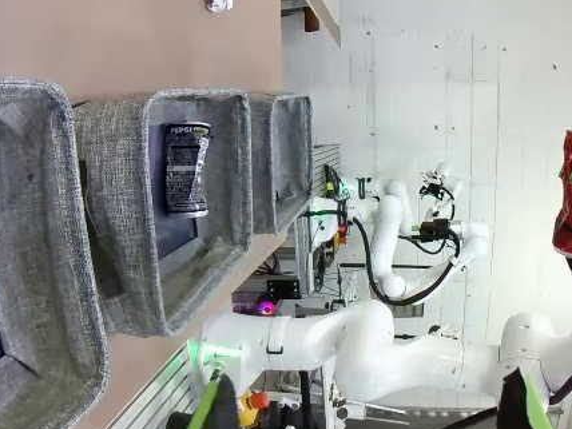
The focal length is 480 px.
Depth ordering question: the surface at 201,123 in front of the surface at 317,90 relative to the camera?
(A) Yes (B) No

(A)

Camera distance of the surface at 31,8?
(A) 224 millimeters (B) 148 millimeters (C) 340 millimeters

(C)

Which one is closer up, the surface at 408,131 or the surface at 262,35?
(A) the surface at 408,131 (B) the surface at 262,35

(B)

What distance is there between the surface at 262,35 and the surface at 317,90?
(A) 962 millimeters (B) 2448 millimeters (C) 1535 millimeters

(B)

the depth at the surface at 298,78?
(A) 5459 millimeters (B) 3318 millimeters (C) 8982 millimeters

(B)

